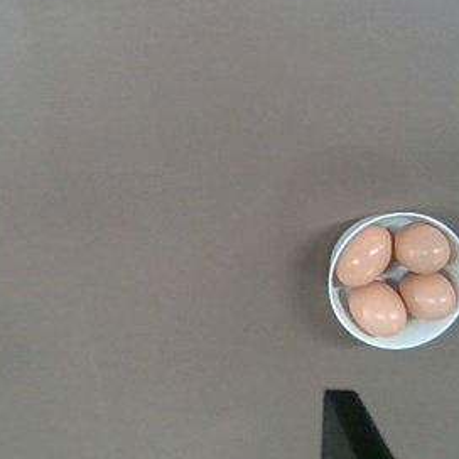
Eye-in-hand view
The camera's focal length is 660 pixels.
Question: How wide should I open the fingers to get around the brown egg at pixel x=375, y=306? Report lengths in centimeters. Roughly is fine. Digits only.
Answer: 4

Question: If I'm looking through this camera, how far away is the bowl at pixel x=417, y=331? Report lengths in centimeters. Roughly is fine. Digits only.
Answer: 56

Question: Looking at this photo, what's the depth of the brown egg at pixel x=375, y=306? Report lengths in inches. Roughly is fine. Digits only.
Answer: 21

